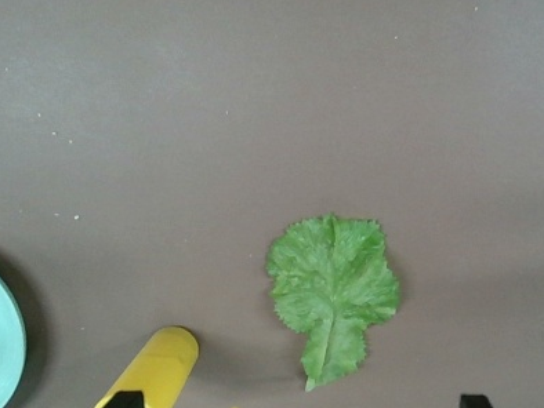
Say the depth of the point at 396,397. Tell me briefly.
About 50.6 cm from the camera.
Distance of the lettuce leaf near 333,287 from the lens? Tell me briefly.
48.8 cm or so.
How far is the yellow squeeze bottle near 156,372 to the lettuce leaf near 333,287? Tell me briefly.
Roughly 16.6 cm.
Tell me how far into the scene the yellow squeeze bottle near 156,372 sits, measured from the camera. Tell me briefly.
I'd estimate 43.3 cm.
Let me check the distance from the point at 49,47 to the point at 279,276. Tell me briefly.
Roughly 28.4 cm.
